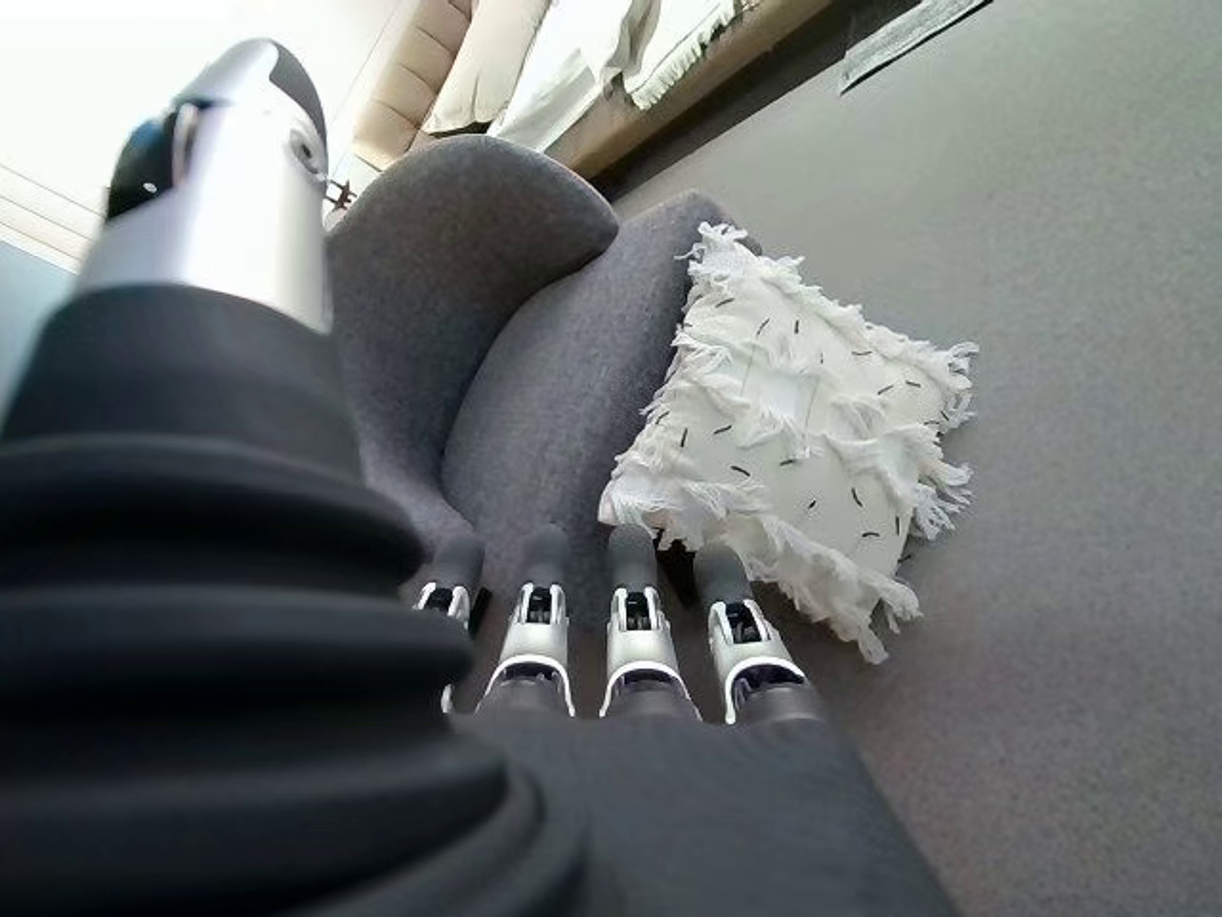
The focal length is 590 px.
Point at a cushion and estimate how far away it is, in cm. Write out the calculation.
Pixel: (787, 447)
Opposite edges: (667, 378), (952, 517)
Apparent span = sqrt((952 - 667)^2 + (517 - 378)^2) = 317 px
True span: about 39.6 cm
Distance from the camera = focal length * true span / apparent span = 590 * 39.6 / 317 = 73.7 cm
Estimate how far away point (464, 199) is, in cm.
107.3
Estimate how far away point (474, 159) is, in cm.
101.1
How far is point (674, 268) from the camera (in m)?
0.828
